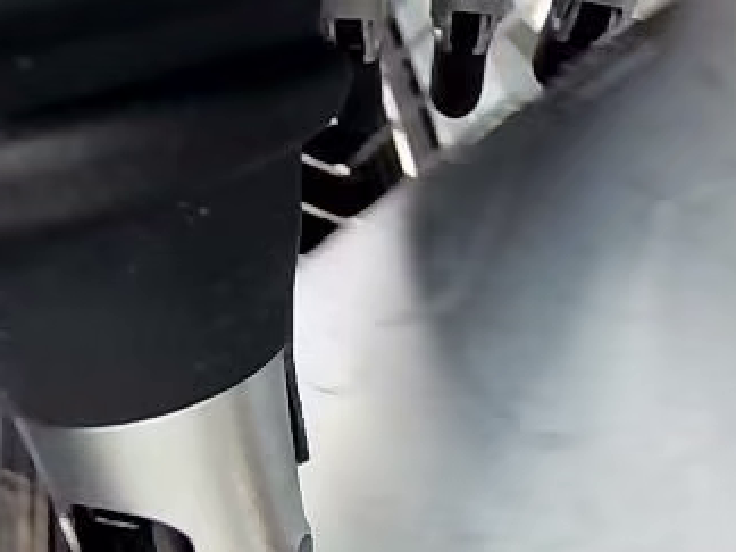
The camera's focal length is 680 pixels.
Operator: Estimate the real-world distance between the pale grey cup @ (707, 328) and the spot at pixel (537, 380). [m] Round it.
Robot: Approx. 0.02 metres
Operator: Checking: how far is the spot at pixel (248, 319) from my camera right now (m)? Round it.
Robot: Approx. 0.06 metres
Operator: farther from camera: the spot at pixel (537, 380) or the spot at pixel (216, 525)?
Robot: The spot at pixel (537, 380)
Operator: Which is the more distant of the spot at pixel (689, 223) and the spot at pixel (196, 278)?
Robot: The spot at pixel (689, 223)
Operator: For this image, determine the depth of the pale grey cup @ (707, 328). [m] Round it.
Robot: Approx. 0.09 metres
